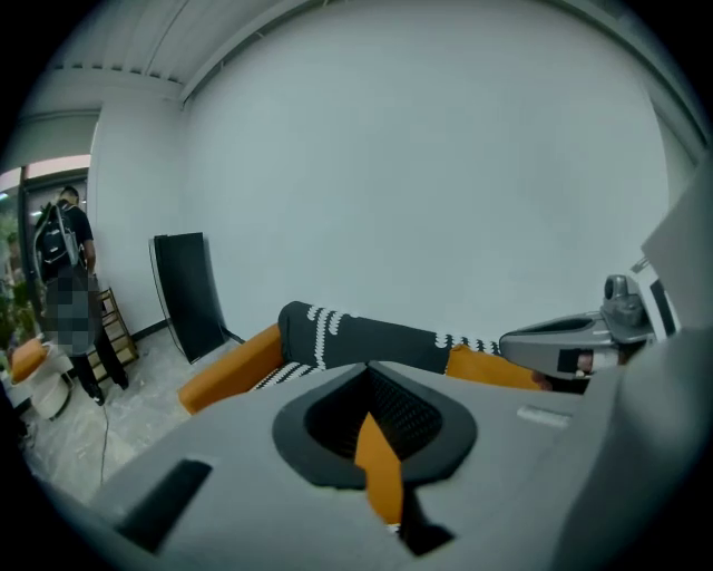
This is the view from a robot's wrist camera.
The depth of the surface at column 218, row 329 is 1260 mm.
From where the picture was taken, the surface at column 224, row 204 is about 903 mm away.
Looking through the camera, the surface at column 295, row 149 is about 636 mm away.
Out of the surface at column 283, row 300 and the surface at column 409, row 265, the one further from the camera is the surface at column 283, row 300.
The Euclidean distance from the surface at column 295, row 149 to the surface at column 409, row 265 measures 739 mm.
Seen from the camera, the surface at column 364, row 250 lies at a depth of 667 mm.
